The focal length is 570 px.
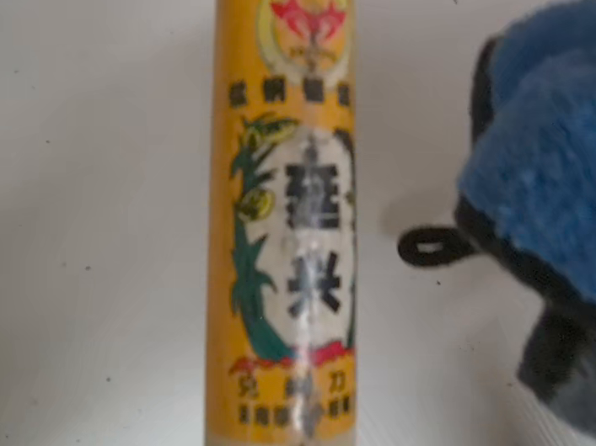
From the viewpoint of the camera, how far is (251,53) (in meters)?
0.073

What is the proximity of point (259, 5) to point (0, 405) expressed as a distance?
18.4cm

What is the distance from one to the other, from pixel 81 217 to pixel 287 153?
0.562 ft

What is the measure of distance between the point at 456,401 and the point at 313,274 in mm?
197

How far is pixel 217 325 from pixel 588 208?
77mm

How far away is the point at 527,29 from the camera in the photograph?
0.141 meters

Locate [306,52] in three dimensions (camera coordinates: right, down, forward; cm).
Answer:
(0.1, -2.0, 7.3)

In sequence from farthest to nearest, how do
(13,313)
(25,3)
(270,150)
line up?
(25,3) → (13,313) → (270,150)

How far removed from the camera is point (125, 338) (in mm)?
215

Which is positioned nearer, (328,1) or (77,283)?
(328,1)

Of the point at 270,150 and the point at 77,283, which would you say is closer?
the point at 270,150

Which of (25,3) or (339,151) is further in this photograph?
(25,3)

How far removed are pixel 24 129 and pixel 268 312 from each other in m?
0.191

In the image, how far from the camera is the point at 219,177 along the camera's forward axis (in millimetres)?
73

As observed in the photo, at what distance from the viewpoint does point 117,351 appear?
213 mm

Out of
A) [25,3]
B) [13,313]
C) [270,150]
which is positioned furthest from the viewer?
[25,3]

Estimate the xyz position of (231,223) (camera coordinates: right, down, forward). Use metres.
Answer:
(-0.009, 0.000, 0.071)

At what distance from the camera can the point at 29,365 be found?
0.670 ft

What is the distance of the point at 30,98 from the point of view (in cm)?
22.4

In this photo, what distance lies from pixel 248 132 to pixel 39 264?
0.559ft

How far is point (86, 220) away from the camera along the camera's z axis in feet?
0.722

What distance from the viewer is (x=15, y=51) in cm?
22.7

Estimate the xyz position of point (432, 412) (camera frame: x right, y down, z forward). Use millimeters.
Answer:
(56, 75, 240)
